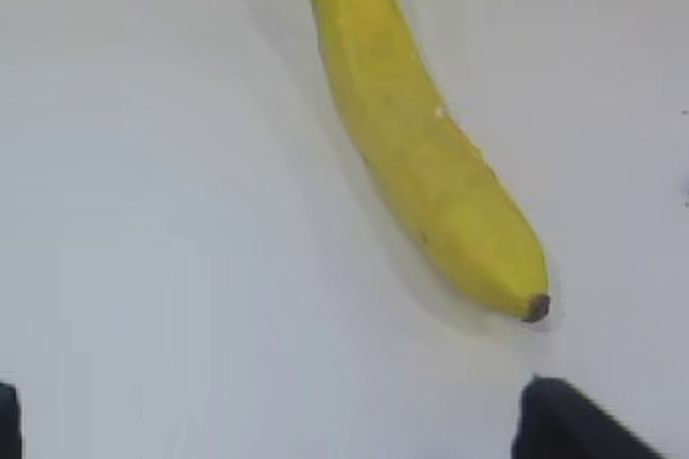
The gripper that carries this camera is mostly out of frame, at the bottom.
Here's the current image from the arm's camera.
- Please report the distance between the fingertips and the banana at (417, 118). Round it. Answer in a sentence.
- I'd put it at 11 inches.
